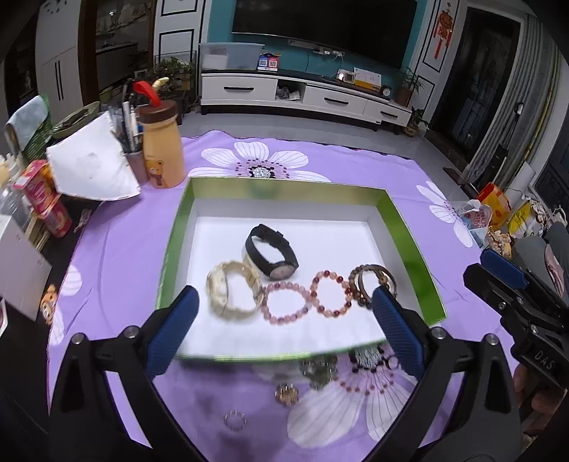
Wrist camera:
<question>Which one is more in the foreground, the spot at (413, 95) or the spot at (359, 45)?
A. the spot at (359, 45)
B. the spot at (413, 95)</question>
<answer>A</answer>
<question>How far apart are the spot at (413, 95) and the spot at (362, 98) in real space, point to point?
A. 2.9 feet
B. 0.6 feet
C. 1.3 feet</question>
<answer>A</answer>
<question>Need depth of the spot at (362, 98) from the camera.
A. 1.6 feet
B. 5.4 feet
C. 0.9 feet
D. 2.9 feet</question>
<answer>B</answer>
